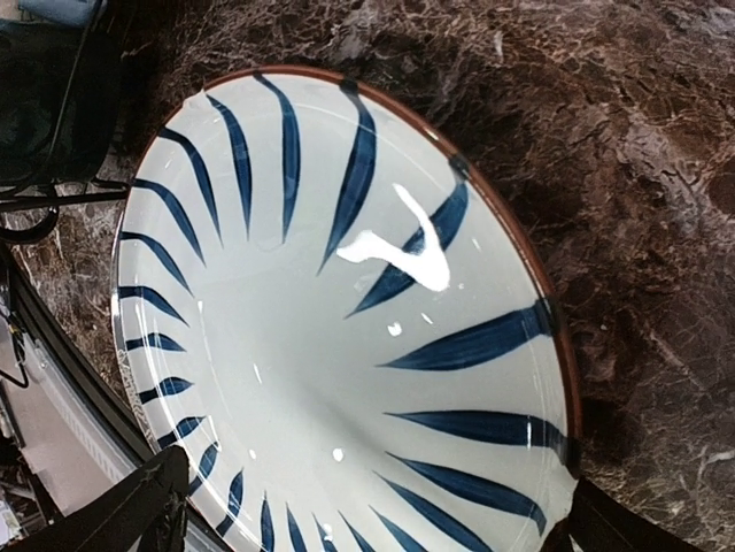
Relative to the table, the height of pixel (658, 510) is 0.000 meters.
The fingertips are 0.046 meters off the table.
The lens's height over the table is 0.121 meters.
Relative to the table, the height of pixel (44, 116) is 0.064 meters.
